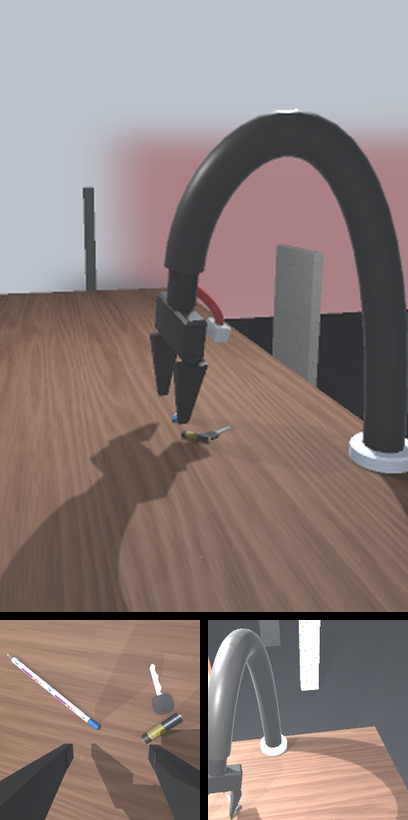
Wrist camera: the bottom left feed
farther from camera: the pen at pixel (54, 692) or the key at pixel (160, 697)? -> the pen
The battery at pixel (162, 727) — depth? Give it in millimeters. -> 125 millimetres
Has pixel (86, 666) got more than 300 millimetres of space between it and the camera? -> nope
Camera-to-pixel (120, 665) range? Give it in millimeters. -> 135 millimetres
What is the distance between the camera and pixel (82, 681)? Give it in millimeters. -> 152 millimetres
Tell me: pixel (90, 766) or pixel (175, 731), which is nearer the camera? -> pixel (175, 731)
